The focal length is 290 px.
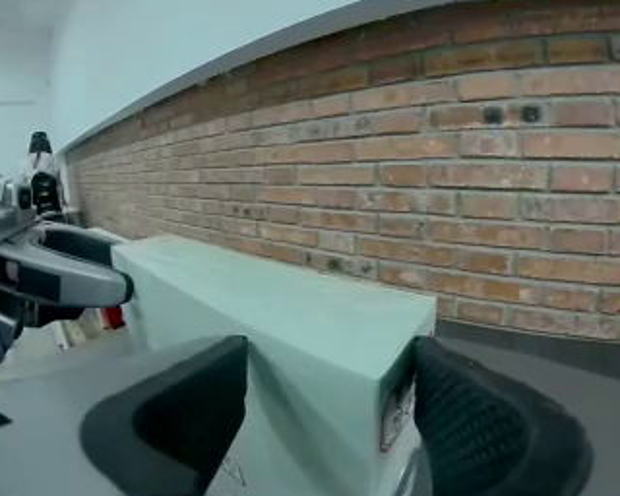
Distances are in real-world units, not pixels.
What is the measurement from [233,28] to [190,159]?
1.975ft

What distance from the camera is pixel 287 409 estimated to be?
0.11 meters

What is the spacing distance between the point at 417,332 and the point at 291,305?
0.05 metres

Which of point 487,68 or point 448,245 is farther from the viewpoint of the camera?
point 448,245

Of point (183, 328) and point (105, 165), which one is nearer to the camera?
point (183, 328)

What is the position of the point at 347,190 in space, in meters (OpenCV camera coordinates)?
(0.092, -0.139, 0.701)

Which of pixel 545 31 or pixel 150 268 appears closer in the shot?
pixel 150 268

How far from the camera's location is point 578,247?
424 mm

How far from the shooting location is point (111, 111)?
1.25 meters

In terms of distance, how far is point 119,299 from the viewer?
0.611ft

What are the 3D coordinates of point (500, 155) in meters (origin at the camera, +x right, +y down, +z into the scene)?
(0.362, -0.164, 0.466)

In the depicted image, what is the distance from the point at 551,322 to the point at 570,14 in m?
0.60

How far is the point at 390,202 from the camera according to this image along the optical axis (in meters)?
0.64

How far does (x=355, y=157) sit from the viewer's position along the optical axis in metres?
0.66

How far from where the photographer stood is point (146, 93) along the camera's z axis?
3.168 ft

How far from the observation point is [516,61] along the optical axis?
0.39 metres

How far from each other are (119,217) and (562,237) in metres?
2.29

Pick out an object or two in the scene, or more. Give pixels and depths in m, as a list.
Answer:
- cardboard [297, 326]: 0.106 m
